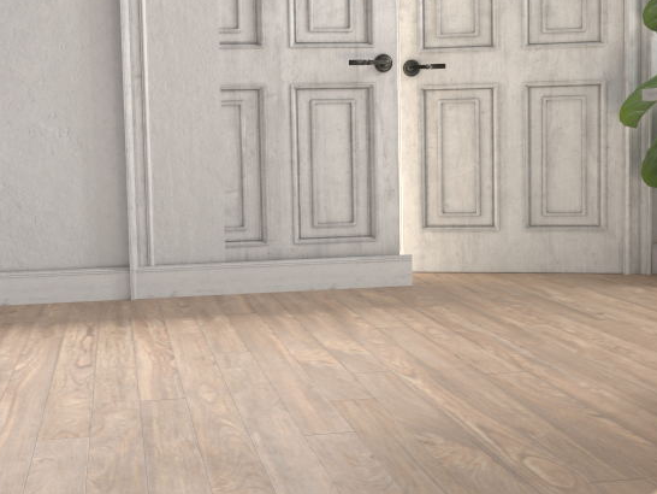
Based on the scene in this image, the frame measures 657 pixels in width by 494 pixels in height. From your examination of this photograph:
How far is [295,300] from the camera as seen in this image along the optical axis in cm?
441

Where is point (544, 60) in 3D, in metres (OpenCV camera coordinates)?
(1.01, -0.87, 4.98)

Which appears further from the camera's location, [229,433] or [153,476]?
[229,433]

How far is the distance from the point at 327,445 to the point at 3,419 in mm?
840

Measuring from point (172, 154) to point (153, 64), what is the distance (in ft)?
1.27

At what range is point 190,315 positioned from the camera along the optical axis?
13.5ft

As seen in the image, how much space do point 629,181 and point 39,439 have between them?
332 cm

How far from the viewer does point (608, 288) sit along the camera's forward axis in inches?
180

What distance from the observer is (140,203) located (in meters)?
4.52

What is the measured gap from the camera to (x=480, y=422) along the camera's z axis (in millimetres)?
2524

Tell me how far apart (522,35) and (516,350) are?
6.96 ft

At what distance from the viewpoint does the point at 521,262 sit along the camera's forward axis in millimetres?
5101

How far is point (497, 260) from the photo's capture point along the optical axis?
5124 mm

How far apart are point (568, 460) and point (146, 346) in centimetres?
169

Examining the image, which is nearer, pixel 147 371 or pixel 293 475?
pixel 293 475

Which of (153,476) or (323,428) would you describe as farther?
(323,428)

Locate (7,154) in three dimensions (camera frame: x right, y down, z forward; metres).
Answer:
(-1.33, -0.38, 4.40)

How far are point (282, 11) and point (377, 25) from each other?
16.8 inches

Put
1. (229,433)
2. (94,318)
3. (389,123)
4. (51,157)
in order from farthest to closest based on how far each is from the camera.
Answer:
(389,123) > (51,157) > (94,318) > (229,433)

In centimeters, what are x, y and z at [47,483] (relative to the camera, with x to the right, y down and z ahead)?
(-56, 47, 213)

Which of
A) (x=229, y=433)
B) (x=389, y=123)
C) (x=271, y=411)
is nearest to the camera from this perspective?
(x=229, y=433)

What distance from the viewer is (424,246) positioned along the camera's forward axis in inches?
204

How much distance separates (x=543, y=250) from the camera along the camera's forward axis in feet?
16.7
